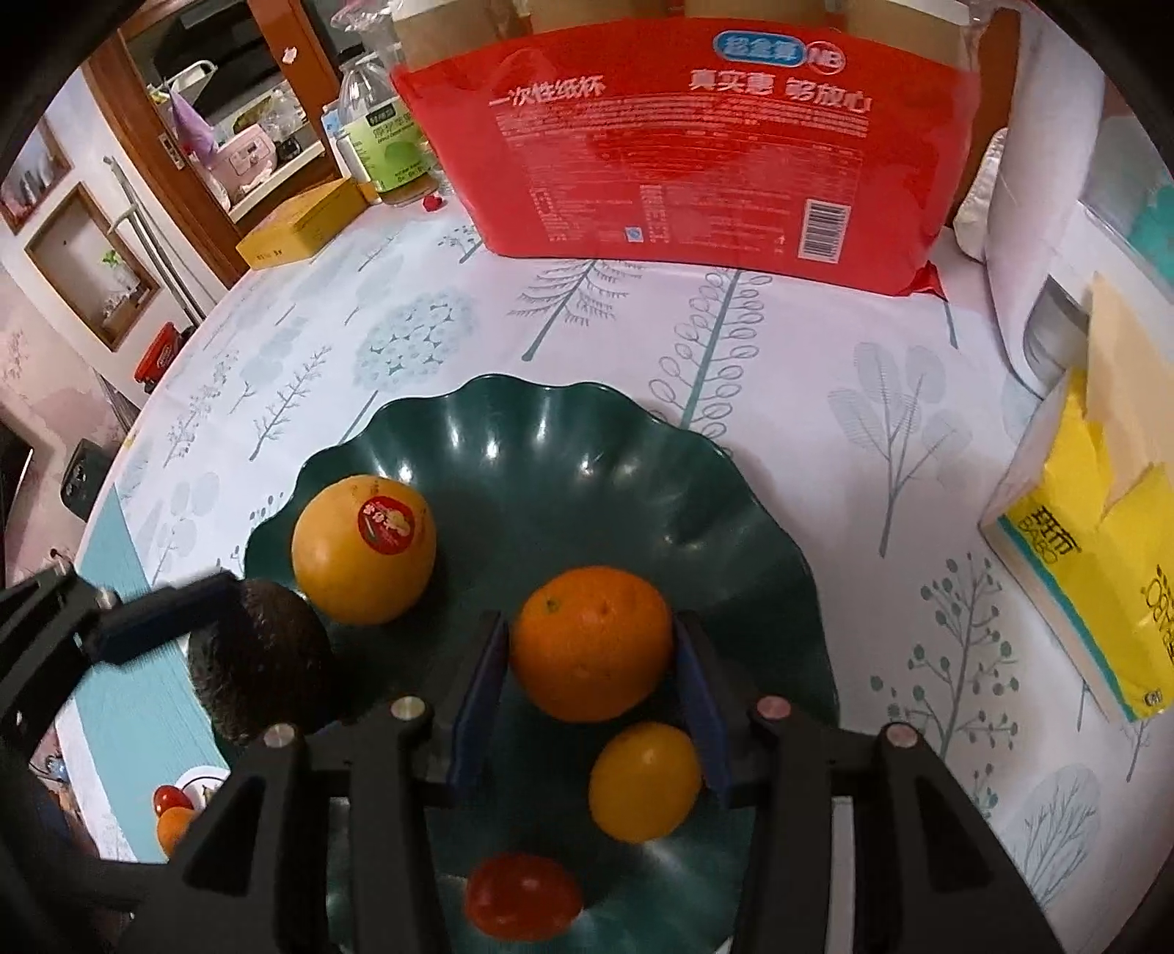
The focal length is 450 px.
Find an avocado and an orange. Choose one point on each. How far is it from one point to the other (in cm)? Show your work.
Avocado: pixel (258, 667), depth ≈ 10.7 cm
Orange: pixel (593, 637), depth ≈ 10.4 cm
Difference across the image ≈ 10.8 cm
Depth difference = 10.7 - 10.4 = 0.3 cm
Straight-line distance = sqrt(difference across the image^2 + depth difference^2) = sqrt(10.8^2 + 0.3^2) = 10.8 cm
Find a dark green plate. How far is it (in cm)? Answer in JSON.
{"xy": [536, 481], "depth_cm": 16.8}
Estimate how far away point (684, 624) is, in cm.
11.0
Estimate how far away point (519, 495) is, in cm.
16.8
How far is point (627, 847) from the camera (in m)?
0.11
